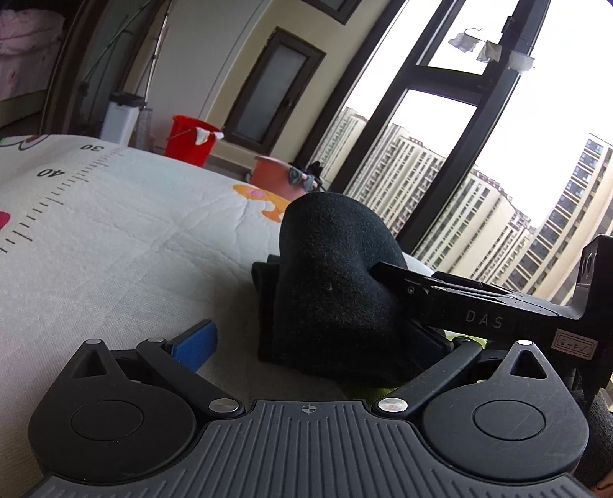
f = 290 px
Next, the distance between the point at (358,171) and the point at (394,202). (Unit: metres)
0.405 m.
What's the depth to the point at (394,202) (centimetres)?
133.8 cm.
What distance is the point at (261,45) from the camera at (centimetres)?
165.1 cm.
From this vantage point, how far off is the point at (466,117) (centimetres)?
102.8 cm.
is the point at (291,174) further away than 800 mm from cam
Yes.
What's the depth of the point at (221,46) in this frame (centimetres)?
154.1 cm.
